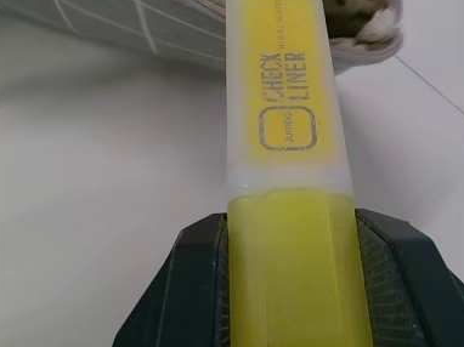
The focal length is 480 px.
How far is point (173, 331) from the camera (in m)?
0.06
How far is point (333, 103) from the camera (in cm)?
10.7
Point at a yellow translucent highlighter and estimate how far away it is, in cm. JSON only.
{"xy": [300, 317], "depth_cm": 8.1}
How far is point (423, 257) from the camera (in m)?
0.07
